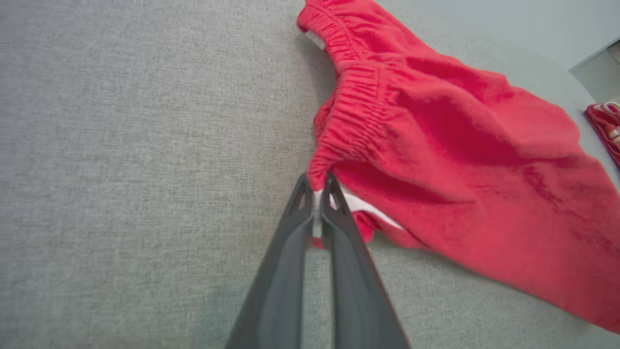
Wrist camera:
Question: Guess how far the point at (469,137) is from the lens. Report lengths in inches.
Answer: about 5 in

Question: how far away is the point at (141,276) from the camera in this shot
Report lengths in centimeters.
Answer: about 10 cm

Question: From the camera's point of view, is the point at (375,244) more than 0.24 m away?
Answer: nope

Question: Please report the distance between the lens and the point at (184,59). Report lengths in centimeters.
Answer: about 15 cm

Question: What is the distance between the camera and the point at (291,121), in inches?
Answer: about 6 in

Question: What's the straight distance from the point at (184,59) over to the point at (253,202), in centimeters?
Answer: about 11 cm

